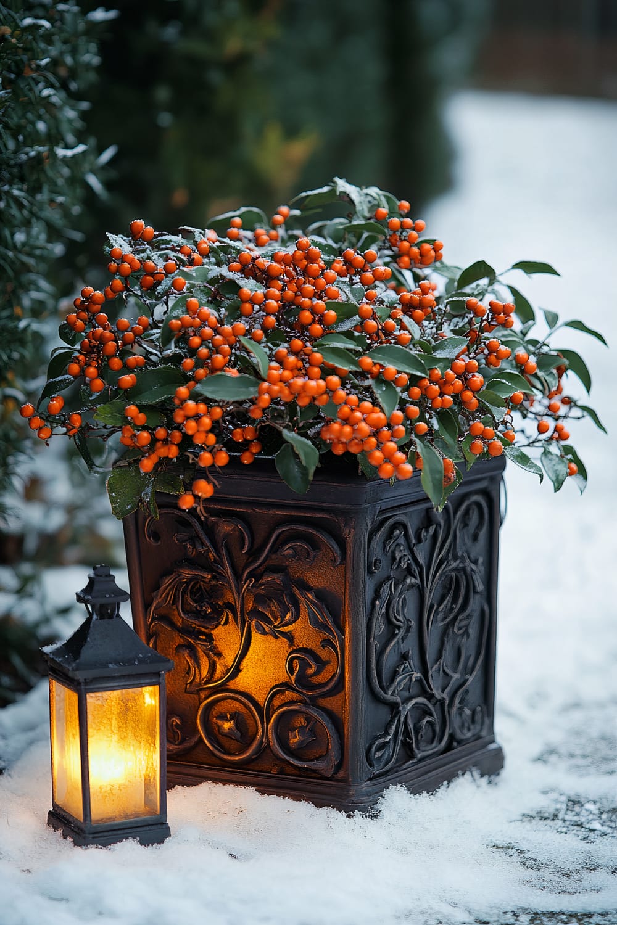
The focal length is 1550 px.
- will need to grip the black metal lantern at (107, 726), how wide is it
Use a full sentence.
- The black metal lantern at (107, 726) measures 8.3 cm across.
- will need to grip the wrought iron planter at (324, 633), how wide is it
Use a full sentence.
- The wrought iron planter at (324, 633) measures 26.3 cm across.
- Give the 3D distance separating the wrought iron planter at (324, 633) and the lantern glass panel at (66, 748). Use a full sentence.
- Measured in 3D, the distance from the wrought iron planter at (324, 633) to the lantern glass panel at (66, 748) is 21.6 cm.
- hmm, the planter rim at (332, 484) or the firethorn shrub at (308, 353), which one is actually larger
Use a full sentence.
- Comparing the planter rim at (332, 484) with the firethorn shrub at (308, 353) by longest dimension, the larger is the firethorn shrub.
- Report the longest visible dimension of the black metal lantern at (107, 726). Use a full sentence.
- Physically, the black metal lantern at (107, 726) is about 20.8 cm in length.
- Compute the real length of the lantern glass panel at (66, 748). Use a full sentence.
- In the real world, the longest dimension of the lantern glass panel at (66, 748) is about 10.2 cm.
